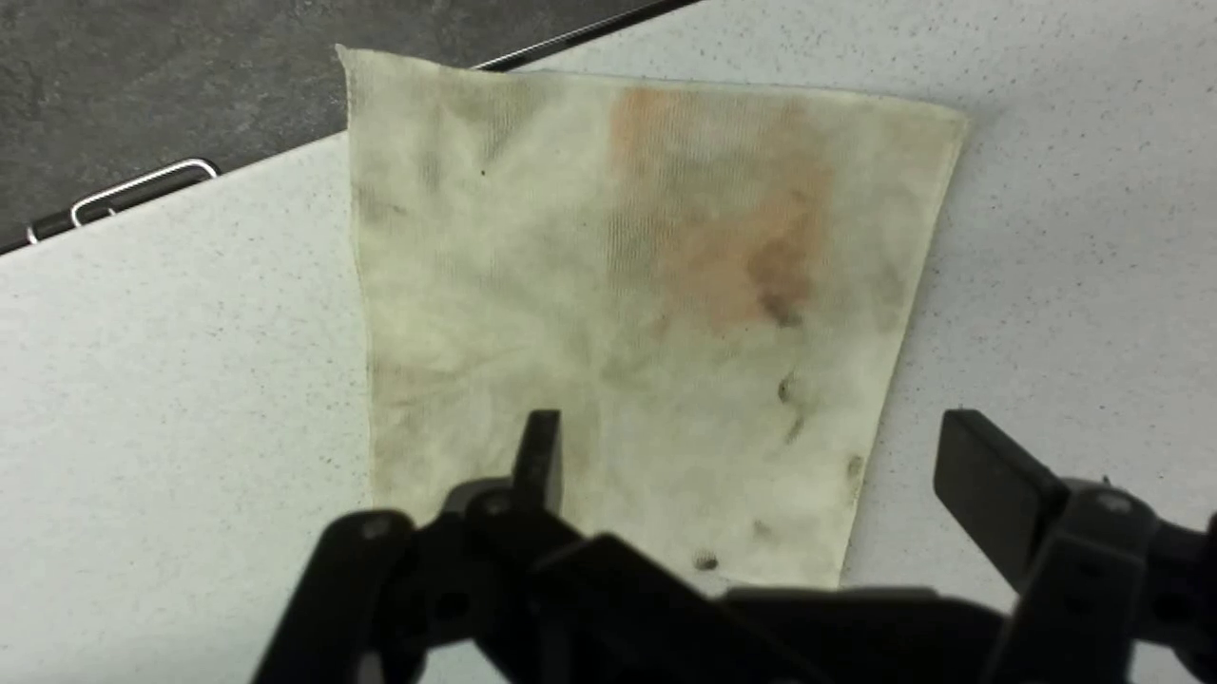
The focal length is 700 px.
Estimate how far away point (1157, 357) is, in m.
0.376
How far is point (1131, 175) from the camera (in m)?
0.336
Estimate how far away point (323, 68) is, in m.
1.116
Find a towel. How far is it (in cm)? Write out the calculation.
Location: (644, 240)
Edge pixels: (364, 300), (899, 346)
Apparent size = √((899 - 364)² + (346 - 300)²) = 537 px
True size ≈ 28.4 cm
Distance from the camera = focal length · true size / apparent size = 700 · 28.4 / 537 = 37.0 cm
